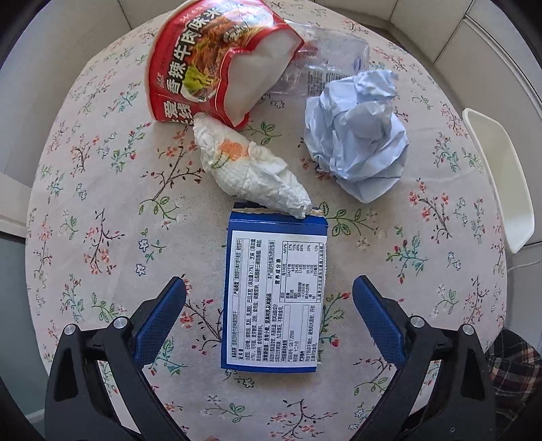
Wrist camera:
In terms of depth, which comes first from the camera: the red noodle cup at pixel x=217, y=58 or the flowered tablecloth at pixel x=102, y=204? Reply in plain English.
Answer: Looks like the red noodle cup.
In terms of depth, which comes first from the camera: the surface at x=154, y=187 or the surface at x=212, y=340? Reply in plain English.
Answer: Looks like the surface at x=212, y=340.
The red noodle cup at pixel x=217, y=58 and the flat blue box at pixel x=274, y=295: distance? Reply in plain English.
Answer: That's roughly 14.1cm.
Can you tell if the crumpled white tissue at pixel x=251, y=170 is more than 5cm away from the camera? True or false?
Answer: True
